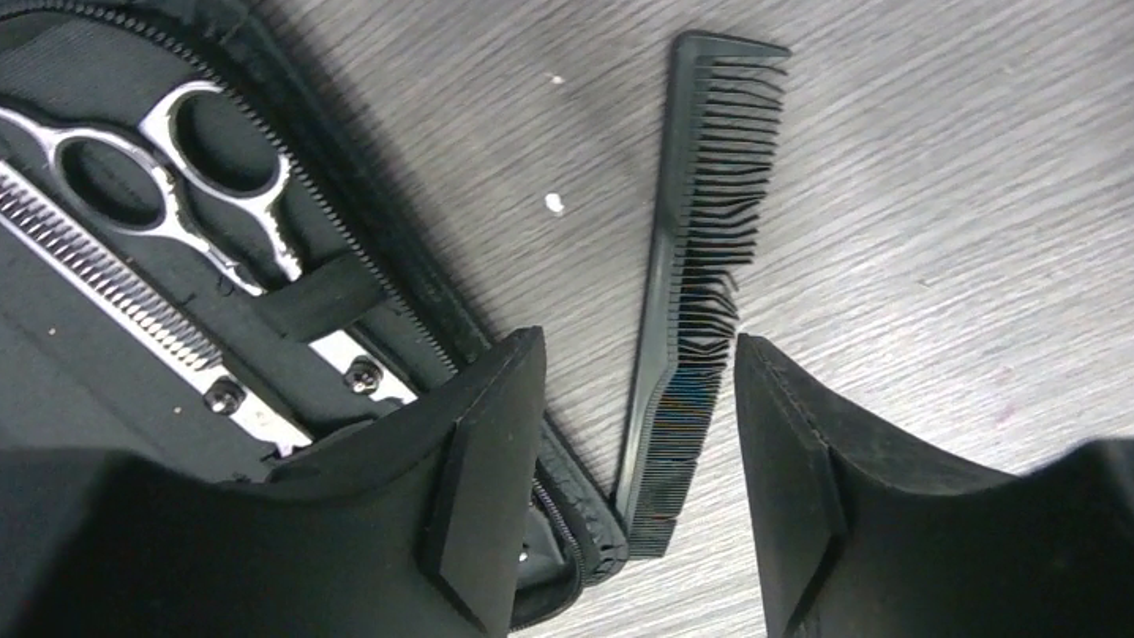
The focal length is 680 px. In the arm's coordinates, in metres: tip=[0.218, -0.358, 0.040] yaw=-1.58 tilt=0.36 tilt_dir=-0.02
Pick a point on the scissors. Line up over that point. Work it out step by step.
Scissors: at (163, 163)
Spot straight below the gripper: (635, 286)
Gap right in the image ≈ -0.098 m
Gap up in the image ≈ 0.038 m
Image right, in the arm's axes = (cos(yaw), sin(yaw)) = (cos(-1.58), sin(-1.58)) = (-0.009, -1.000)
Image up, in the arm's axes = (-sin(yaw), cos(yaw)) = (1.000, -0.009)
Move = gap right * image right + gap up * image up = -0.098 * (-0.009, -1.000) + 0.038 * (1.000, -0.009) = (0.039, 0.098) m
Goal = tip + move = (0.218, -0.358) + (0.039, 0.098) = (0.257, -0.260) m
Distance to move = sqrt(0.039^2 + 0.098^2) = 0.105 m
Lined up to begin with (within 0.02 m)? 0.105 >= 0.02, so no
